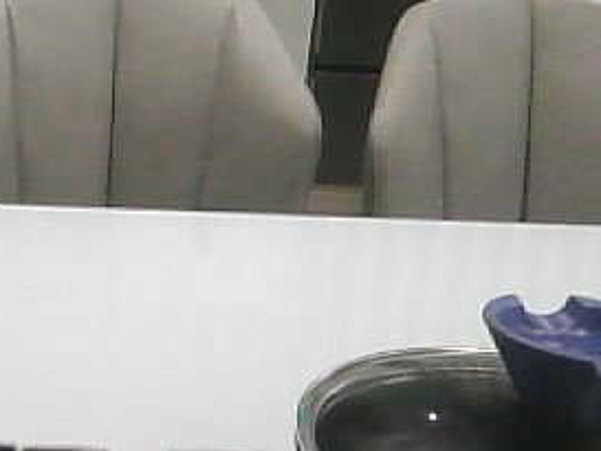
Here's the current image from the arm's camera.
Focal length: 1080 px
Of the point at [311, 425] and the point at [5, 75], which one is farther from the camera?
The point at [5, 75].
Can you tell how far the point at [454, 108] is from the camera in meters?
1.36 metres.
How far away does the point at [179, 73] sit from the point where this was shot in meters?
1.32 metres.
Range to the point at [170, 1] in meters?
1.33 metres.
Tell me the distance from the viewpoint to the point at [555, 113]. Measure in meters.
1.40 metres.
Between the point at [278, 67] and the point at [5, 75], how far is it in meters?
0.32 metres.
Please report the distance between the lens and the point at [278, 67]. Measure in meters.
1.30 metres.
